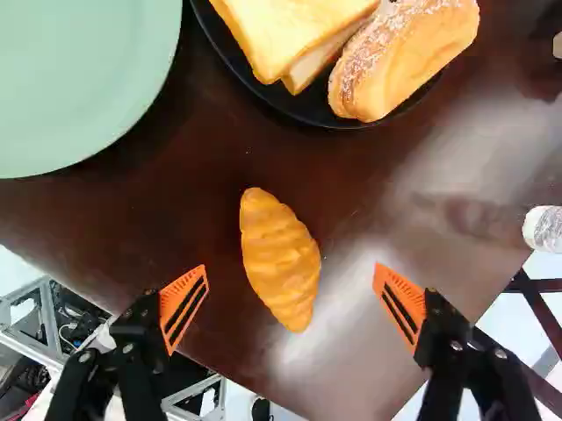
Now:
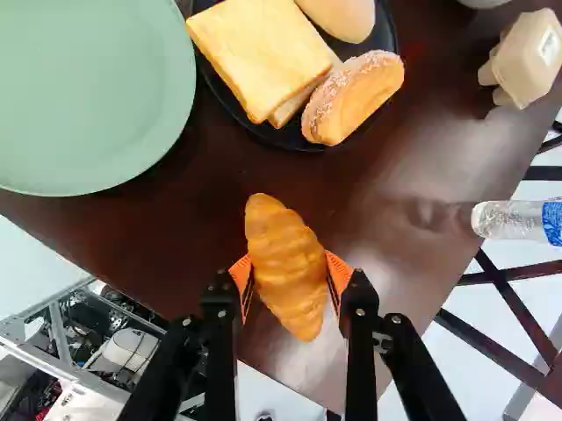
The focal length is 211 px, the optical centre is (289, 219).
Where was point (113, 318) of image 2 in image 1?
hidden
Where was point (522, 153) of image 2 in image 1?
out of view
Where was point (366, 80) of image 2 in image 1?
[430, 25]
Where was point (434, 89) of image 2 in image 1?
[500, 56]
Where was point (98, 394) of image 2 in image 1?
hidden
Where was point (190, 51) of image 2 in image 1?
out of view
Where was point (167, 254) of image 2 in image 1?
[144, 255]
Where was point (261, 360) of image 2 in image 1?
[258, 381]
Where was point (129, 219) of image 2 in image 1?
[94, 209]
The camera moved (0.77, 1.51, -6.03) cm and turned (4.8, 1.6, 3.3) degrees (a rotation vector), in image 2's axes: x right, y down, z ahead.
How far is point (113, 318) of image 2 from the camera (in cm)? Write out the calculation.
In image 1: hidden, so can't triangulate
Depth ≈ 62.5 cm
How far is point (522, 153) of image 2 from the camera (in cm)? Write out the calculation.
In image 1: out of view, so can't triangulate
Depth ≈ 36.7 cm
